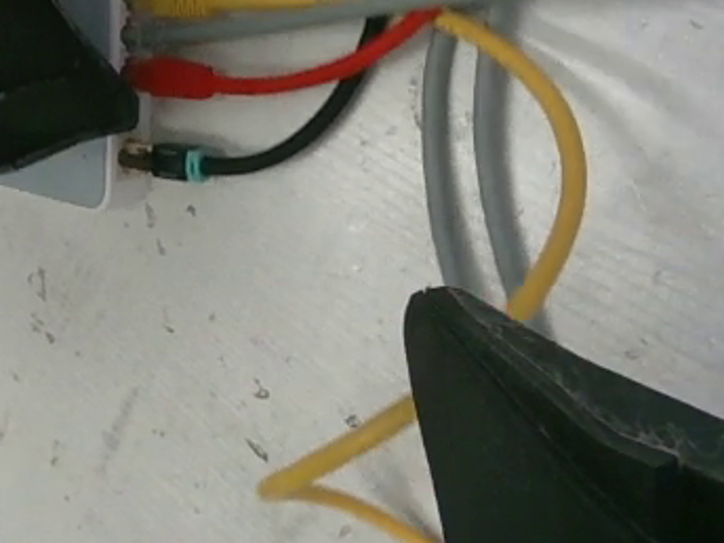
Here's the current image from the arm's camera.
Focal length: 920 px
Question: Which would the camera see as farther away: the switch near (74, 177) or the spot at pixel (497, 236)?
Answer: I'd go with the switch near (74, 177).

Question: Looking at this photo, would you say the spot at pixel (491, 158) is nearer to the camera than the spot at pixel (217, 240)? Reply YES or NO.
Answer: YES

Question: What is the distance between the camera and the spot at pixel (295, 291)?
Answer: About 322 mm from the camera.

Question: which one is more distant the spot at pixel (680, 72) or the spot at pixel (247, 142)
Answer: the spot at pixel (247, 142)

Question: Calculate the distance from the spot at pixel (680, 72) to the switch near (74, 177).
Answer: Looks like 204 mm.

